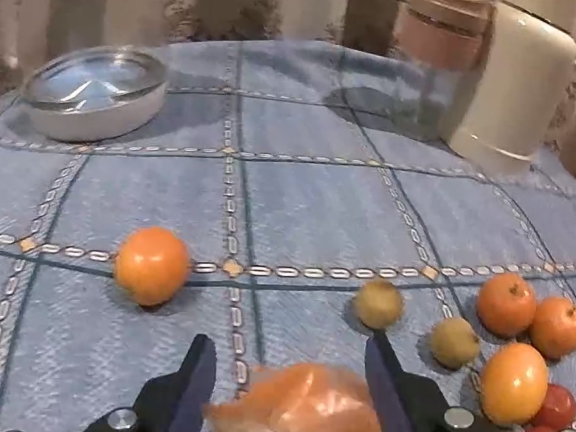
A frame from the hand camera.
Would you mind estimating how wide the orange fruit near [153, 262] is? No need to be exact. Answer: About 4 centimeters.
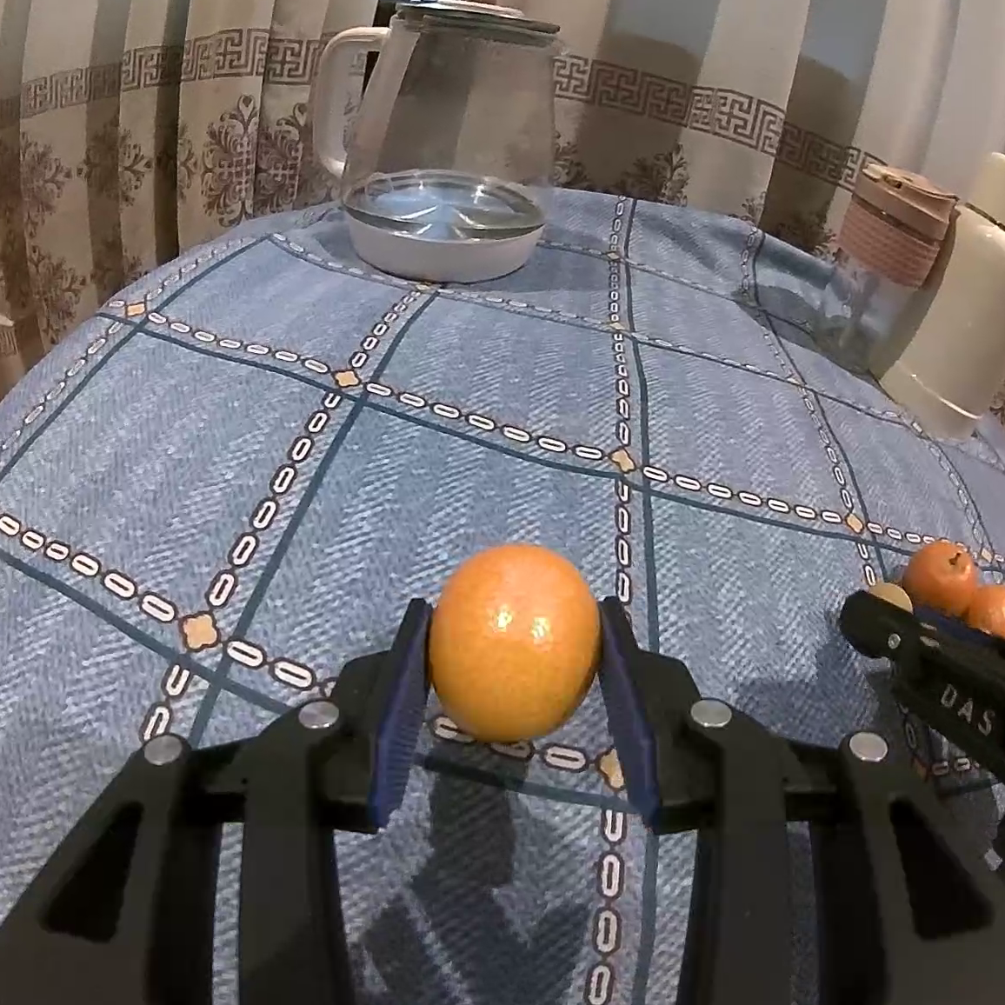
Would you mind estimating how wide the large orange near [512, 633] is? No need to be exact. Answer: About 3 centimeters.
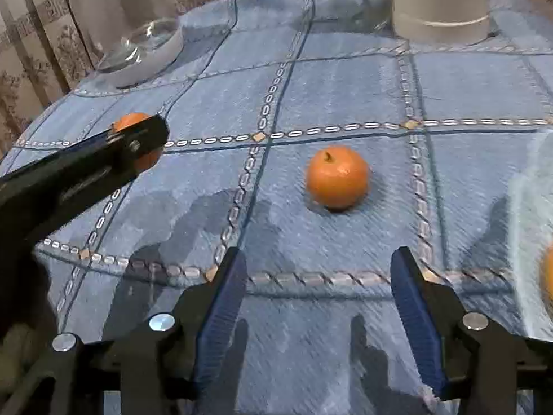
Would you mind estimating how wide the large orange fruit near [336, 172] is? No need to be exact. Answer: About 4 centimeters.
